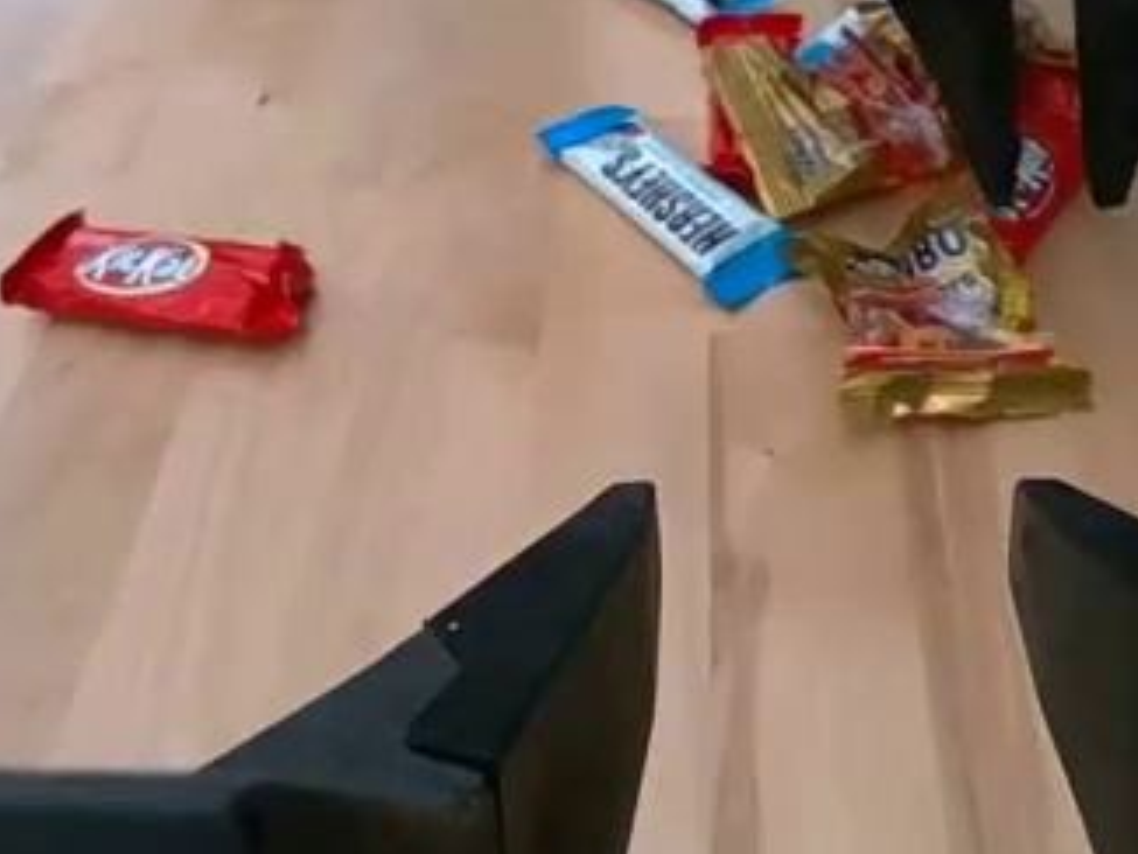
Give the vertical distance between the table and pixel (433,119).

About 0.0 cm.

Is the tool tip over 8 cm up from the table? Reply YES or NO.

YES.

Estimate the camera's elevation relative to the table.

About 23.4 cm.

